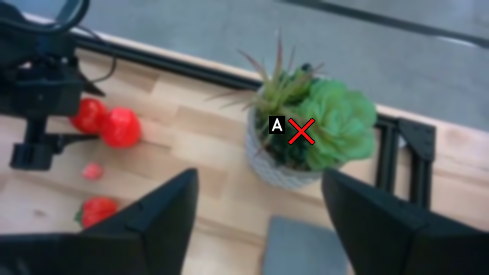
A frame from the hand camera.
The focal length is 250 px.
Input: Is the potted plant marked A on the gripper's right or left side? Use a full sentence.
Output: The potted plant marked A is positioned to the gripper's right.
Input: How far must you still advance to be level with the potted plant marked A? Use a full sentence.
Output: To be level with the potted plant marked A, the gripper must still advance 13.9 centimetres.
